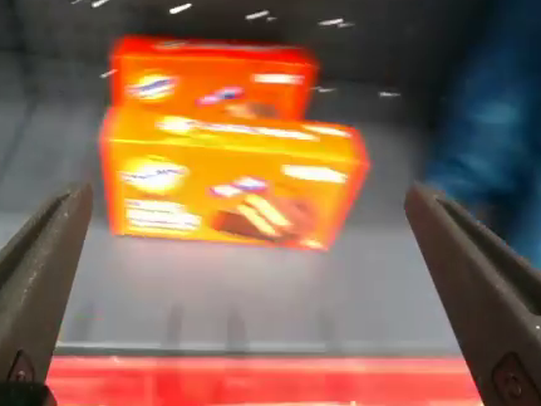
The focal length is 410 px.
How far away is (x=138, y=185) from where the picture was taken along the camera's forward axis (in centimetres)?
29.8

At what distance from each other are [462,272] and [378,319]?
0.241 m

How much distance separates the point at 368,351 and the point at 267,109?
0.856 feet

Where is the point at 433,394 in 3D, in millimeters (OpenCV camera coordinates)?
(119, 141, 316)

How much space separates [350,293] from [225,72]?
0.779 feet

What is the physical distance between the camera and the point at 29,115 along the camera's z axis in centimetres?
41.4

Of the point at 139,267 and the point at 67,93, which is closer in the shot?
the point at 139,267

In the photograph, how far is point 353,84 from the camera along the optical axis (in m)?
0.522

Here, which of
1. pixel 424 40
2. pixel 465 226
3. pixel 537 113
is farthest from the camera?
pixel 424 40

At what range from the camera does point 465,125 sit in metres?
0.425

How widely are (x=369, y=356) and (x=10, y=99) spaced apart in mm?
442

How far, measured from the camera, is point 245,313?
30.4cm

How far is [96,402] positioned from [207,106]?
287mm

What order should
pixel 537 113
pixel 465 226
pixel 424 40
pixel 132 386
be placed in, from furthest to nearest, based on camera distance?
1. pixel 424 40
2. pixel 537 113
3. pixel 132 386
4. pixel 465 226

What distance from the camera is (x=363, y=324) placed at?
31.9cm

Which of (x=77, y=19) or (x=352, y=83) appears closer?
(x=77, y=19)

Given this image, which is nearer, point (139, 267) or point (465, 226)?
point (465, 226)

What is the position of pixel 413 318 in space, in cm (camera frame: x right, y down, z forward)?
(11.0, 9.0, 33.2)

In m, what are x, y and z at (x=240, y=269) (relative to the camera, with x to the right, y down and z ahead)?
(-0.025, 0.054, 0.331)

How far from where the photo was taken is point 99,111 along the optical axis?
1.447ft

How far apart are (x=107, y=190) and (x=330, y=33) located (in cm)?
29.7

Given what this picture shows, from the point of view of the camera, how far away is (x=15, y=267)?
79mm

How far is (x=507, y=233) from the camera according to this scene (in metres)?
0.370
